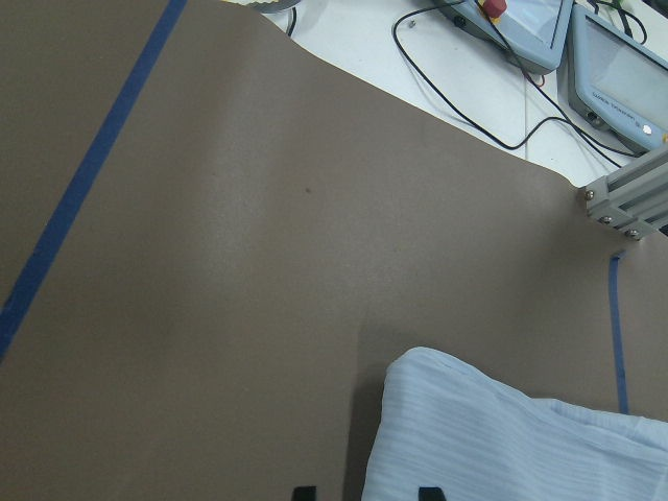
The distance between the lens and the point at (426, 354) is 301 millimetres.
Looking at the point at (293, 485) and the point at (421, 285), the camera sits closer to the point at (293, 485).
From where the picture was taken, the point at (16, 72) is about 266 millimetres away.
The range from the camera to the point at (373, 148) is 357 millimetres.
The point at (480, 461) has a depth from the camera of 296 millimetres.
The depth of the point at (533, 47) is 647 millimetres.
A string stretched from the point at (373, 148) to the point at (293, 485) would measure 229 millimetres.
